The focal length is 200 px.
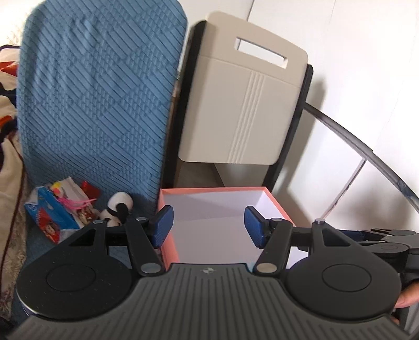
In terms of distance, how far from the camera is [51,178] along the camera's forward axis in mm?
371

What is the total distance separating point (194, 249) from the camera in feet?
1.465

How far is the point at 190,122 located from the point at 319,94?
45.8 centimetres

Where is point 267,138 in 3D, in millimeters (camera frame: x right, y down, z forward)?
(154, -72, 510)

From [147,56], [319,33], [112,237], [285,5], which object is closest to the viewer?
[112,237]

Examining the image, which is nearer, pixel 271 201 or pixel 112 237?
pixel 112 237

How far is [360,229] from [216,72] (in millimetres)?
542

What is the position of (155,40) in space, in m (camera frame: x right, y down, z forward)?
(-0.100, -0.231, 0.300)

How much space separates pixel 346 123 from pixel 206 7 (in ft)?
3.525

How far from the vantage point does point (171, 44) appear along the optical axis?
12.20 inches

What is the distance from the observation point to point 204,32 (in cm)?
32.9

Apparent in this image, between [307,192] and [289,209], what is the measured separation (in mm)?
109

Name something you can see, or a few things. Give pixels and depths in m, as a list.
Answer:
- pink box [209, 190]: 0.507 m
- blue tissue pack [52, 218]: 0.340 m
- small panda plush [118, 209]: 0.407 m
- blue cushion [99, 99]: 0.327 m

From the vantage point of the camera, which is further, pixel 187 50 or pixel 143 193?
pixel 143 193

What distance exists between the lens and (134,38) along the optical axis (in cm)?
29.0

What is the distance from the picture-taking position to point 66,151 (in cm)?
34.9

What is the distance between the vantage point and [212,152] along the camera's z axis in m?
0.478

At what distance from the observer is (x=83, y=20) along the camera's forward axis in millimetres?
231
